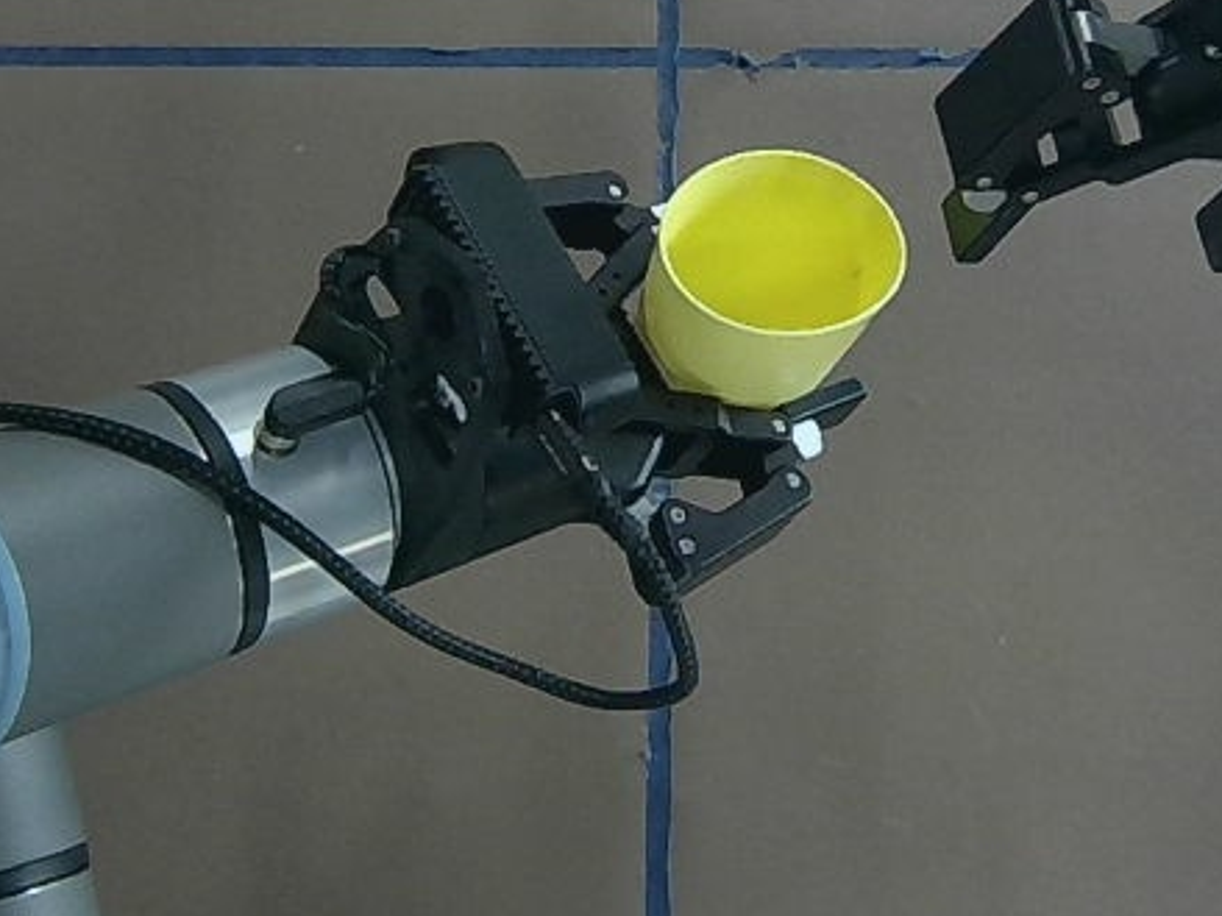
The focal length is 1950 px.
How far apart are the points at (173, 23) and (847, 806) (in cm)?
46.3
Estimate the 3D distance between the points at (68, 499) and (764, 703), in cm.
38.9
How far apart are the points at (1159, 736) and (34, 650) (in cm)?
48.6
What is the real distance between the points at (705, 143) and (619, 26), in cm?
7.0
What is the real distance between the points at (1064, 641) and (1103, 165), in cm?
33.5
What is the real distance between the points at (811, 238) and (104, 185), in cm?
38.2
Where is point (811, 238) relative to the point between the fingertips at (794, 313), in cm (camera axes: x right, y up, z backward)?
0.5, 2.5, 0.8
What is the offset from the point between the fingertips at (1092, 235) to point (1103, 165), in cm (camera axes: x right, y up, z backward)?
-1.2, 1.6, 7.5
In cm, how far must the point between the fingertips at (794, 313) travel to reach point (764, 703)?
21.4
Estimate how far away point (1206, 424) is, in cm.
83.8
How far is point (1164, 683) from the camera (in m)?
0.796
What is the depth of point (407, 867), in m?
0.769
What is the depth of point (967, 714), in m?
0.792
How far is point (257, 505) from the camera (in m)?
0.492
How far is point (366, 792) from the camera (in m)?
0.782
